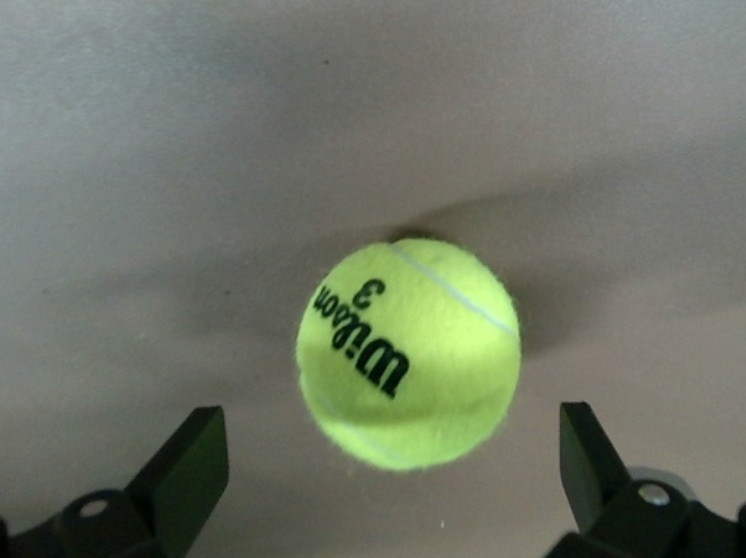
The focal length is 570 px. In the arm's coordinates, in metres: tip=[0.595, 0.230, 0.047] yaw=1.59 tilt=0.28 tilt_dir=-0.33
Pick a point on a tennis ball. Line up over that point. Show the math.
Tennis ball: pixel (408, 350)
Spot straight below the gripper: (394, 415)
Gap right in the image ≈ 0.006 m
Gap up in the image ≈ 0.027 m
Image right, in the arm's axes = (cos(yaw), sin(yaw)) = (cos(1.59), sin(1.59)) = (-0.019, 1.000)
Image up, in the arm's axes = (-sin(yaw), cos(yaw)) = (-1.000, -0.019)
Move = gap right × image right + gap up × image up = 0.006 × (-0.019, 1.000) + 0.027 × (-1.000, -0.019) = (-0.027, 0.005) m
Target = tip + move = (0.595, 0.230) + (-0.027, 0.005) = (0.568, 0.235) m
Distance to move = √((-0.027)² + 0.005²) = 0.027 m
Already lined up (within 0.02 m)? 0.027 ≥ 0.02, so no
